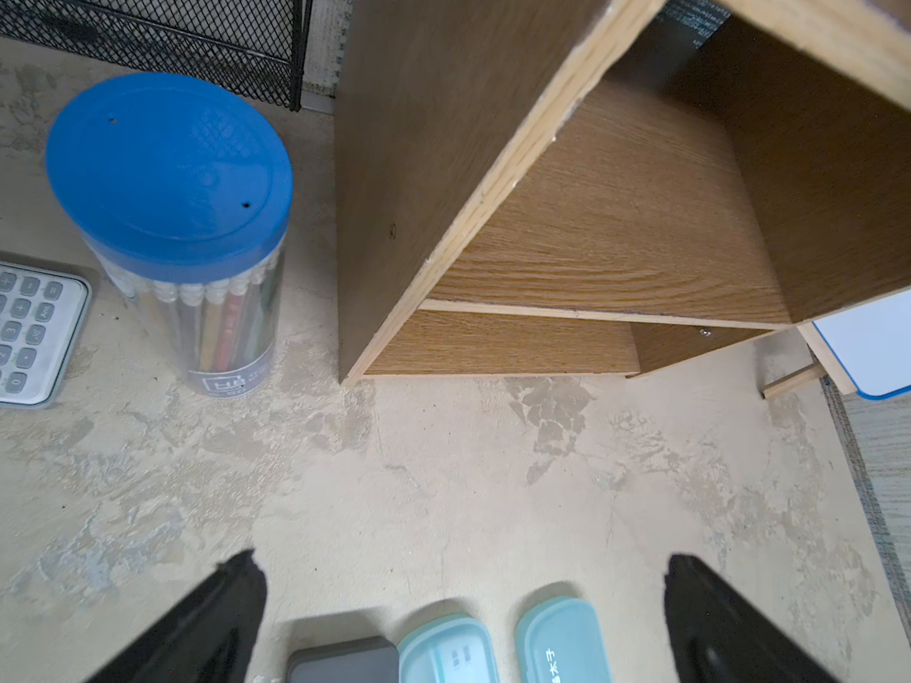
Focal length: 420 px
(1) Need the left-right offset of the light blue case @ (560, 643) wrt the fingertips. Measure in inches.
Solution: Right: 2.8in.
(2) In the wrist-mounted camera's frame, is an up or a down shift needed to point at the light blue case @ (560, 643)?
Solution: Down.
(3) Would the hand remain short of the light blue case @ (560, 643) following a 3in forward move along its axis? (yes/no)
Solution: Yes.
